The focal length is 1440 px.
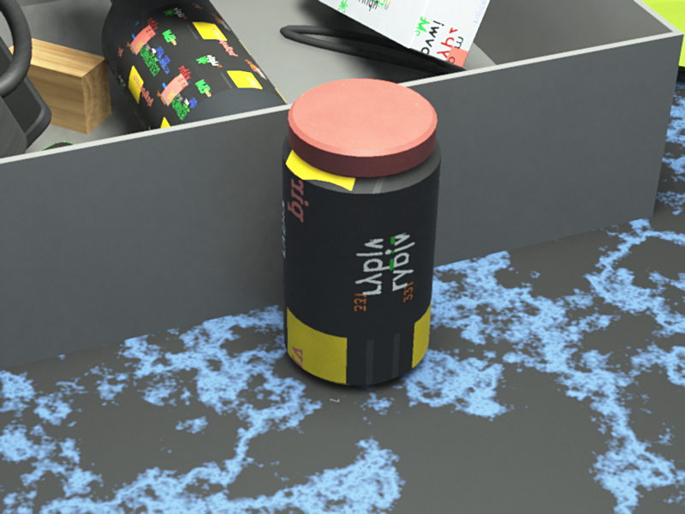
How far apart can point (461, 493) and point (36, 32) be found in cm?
52.2

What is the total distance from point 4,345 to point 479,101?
0.274 meters

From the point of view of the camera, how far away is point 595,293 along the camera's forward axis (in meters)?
0.789

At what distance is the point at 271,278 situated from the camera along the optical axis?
76.5 centimetres

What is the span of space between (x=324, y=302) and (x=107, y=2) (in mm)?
456

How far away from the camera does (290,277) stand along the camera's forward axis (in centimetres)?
70.2

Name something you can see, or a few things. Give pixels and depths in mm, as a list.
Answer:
- jar (359, 230): 661 mm

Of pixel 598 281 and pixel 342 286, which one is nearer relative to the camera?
pixel 342 286

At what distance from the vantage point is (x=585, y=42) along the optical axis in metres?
0.873

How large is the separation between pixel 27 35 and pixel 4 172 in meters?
0.120

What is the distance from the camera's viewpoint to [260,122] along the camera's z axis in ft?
2.317

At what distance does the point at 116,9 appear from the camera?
2.885 feet

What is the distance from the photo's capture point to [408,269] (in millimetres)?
684

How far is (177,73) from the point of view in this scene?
801mm

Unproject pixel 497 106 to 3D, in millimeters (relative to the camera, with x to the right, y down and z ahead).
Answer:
(82, -79, 759)

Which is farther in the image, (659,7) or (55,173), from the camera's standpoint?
(659,7)

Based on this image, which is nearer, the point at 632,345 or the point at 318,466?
the point at 318,466

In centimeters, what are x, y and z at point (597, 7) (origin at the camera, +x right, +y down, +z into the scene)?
(15.1, -14.8, 85.1)
